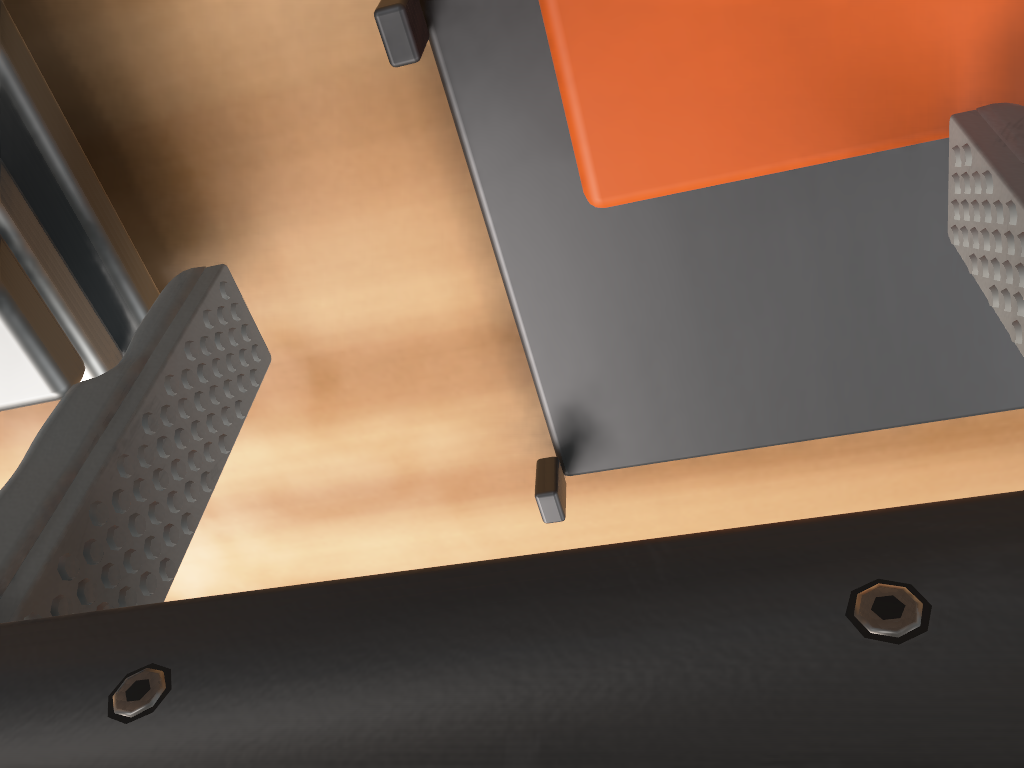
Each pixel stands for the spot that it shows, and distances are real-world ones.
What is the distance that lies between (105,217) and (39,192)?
0.037 ft

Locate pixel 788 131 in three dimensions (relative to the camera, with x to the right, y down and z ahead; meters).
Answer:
(0.042, -0.038, 0.144)

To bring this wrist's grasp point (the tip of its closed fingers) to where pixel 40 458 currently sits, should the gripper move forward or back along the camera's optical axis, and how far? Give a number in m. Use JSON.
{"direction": "back", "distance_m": 0.030}

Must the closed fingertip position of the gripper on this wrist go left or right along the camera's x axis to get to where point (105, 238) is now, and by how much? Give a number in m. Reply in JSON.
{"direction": "left", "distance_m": 0.081}

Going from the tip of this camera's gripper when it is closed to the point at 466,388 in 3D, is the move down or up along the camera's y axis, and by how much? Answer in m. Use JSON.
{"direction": "down", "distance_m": 0.022}

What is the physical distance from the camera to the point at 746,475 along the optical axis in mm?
218

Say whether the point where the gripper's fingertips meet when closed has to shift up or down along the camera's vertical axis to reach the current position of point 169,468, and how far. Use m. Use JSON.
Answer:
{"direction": "down", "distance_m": 0.033}

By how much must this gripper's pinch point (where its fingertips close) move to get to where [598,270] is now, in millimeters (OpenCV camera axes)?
(6, 0, 28)

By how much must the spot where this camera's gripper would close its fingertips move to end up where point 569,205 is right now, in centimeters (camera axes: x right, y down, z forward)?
(0.1, -1.1, 2.0)

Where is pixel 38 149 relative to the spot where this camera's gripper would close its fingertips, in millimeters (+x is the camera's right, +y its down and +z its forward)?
(-88, -17, 7)

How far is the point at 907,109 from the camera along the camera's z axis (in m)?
0.141

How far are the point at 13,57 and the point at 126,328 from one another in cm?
5.0

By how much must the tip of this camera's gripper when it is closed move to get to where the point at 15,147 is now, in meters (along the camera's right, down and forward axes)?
(-0.092, -0.018, 0.007)

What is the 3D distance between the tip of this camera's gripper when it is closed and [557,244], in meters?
0.026

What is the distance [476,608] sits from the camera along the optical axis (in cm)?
6.6

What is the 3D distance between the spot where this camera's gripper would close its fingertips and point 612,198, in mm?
11

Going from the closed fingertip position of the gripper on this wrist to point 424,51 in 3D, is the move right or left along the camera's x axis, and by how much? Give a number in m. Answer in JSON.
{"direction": "left", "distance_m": 0.025}

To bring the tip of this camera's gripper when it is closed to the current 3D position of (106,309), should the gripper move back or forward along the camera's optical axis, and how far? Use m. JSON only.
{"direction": "forward", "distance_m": 0.026}

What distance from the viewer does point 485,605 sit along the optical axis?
2.59 inches
